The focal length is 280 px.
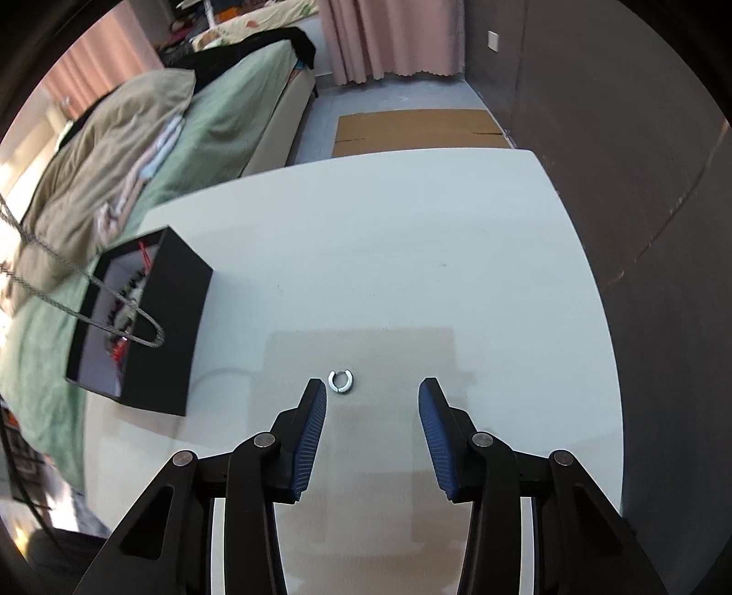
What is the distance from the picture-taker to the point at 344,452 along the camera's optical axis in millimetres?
134

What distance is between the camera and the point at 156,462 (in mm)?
141

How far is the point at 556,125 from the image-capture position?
0.52 m

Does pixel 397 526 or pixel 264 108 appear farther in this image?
pixel 264 108

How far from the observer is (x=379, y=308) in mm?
163

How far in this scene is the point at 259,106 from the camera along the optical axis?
1.871 ft

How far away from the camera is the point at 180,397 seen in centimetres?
15.3

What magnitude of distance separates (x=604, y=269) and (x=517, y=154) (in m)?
0.49

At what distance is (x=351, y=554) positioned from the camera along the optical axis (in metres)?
0.11

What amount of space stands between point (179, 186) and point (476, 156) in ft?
1.37

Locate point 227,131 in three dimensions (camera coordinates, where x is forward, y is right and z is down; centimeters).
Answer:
(45.1, -30.4, -39.2)

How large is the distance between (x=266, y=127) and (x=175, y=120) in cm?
29.3

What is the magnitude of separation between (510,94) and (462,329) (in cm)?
111.4

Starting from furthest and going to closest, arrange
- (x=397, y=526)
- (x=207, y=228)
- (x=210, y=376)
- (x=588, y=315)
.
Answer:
(x=207, y=228)
(x=210, y=376)
(x=588, y=315)
(x=397, y=526)

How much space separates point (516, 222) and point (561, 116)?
0.70 metres

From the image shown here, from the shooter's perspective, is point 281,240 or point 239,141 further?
point 239,141

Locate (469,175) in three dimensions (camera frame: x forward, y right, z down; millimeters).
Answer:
(194, 79, -110)

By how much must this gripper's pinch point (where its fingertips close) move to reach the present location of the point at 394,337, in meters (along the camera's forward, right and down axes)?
(0.026, 0.012, -0.024)

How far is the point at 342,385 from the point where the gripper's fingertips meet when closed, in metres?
0.03

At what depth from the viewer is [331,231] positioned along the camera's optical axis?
19.2 cm

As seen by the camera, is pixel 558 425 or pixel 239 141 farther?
pixel 239 141

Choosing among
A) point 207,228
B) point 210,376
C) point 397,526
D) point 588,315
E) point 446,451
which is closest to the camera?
point 446,451

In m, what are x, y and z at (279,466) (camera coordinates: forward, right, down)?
(0.063, -0.023, 0.039)

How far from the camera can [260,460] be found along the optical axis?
6.2 centimetres

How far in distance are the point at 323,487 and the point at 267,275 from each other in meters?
0.14

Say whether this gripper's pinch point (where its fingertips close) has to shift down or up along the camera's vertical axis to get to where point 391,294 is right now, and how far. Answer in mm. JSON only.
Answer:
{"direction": "up", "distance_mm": 49}

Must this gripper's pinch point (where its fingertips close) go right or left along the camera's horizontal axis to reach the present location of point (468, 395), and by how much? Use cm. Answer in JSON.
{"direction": "right", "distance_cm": 5.0}
